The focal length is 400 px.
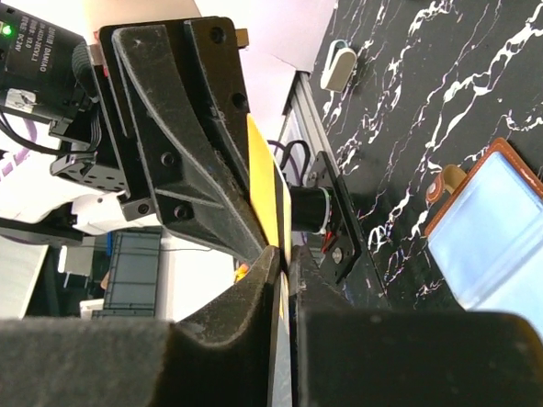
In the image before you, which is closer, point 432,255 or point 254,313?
point 254,313

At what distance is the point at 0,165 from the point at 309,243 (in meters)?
0.387

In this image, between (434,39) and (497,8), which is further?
(434,39)

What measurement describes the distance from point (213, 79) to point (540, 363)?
18.1 centimetres

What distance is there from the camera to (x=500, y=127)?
272 millimetres

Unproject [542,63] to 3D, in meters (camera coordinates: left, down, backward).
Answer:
(-0.177, -0.091, -0.244)

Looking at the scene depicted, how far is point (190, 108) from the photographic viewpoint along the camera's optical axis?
0.183 meters

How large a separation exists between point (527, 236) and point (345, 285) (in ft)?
0.889

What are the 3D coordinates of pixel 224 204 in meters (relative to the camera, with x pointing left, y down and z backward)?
(0.020, 0.000, -0.178)

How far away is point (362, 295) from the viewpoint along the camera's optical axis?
17.35 inches

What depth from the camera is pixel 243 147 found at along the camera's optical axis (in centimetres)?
18.3

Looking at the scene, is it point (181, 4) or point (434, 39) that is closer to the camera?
point (181, 4)

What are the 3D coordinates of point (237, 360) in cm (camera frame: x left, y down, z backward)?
(0.4, 2.1, -5.2)

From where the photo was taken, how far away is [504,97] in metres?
0.272

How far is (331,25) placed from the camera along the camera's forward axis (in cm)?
61.7

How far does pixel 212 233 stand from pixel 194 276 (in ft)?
8.562

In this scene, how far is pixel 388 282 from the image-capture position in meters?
0.391

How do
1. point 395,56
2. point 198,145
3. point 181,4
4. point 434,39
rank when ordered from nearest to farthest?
point 198,145, point 181,4, point 434,39, point 395,56

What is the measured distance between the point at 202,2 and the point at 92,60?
50.8 cm

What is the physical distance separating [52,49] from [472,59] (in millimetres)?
296

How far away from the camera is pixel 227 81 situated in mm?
192

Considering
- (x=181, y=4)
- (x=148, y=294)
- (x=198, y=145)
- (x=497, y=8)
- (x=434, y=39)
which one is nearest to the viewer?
(x=198, y=145)

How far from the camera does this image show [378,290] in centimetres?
40.7
